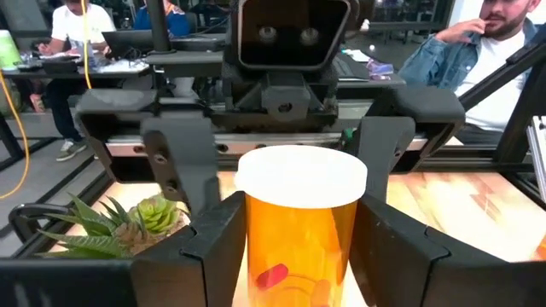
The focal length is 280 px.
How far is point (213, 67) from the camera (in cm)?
79.8
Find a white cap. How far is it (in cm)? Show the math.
Pixel: (296, 176)
Edges: (238, 170), (365, 183)
Span in pixels = sqrt((365 - 238)^2 + (183 - 170)^2) = 128 px
Real span ≈ 4.2 cm
Depth = focal length * real span / span in pixels = 280 * 4.2 / 128 = 9.2 cm
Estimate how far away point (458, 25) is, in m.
1.179
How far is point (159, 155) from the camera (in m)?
0.125
